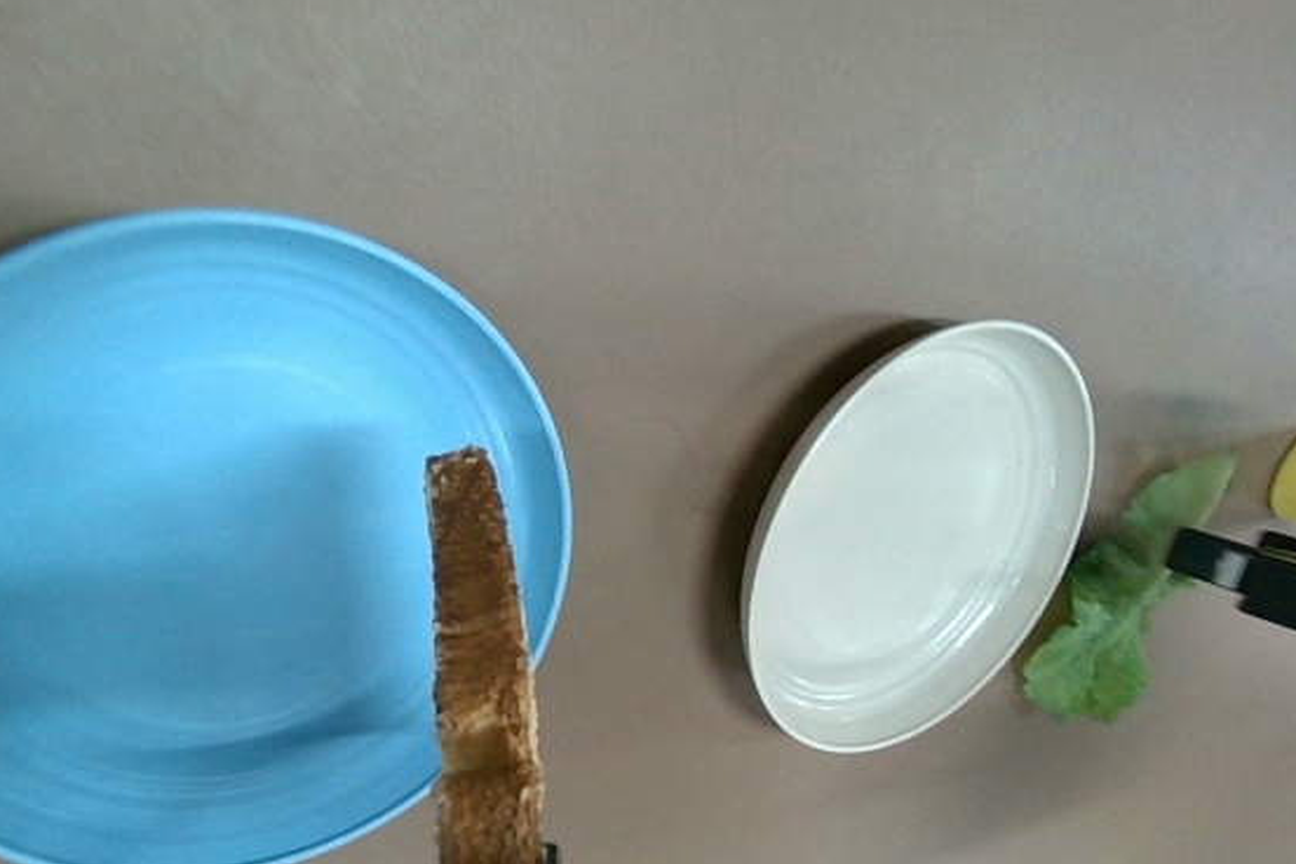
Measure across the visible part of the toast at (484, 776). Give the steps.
Physical size ≈ 1.5 cm
Opposite edges: (439, 778), (540, 775)
Apparent size = √((540 − 439)² + (778 − 775)²) = 101 px
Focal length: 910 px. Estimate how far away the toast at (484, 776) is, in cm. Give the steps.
Distance = focal length × physical size ÷ apparent size = 910 × 1.5 ÷ 101 = 13.5 cm
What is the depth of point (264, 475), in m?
0.26
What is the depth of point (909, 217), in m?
0.34
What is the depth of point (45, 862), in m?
0.25
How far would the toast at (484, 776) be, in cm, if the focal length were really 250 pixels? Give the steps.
Distance = focal length × physical size ÷ apparent size = 250 × 1.5 ÷ 101 = 3.7 cm
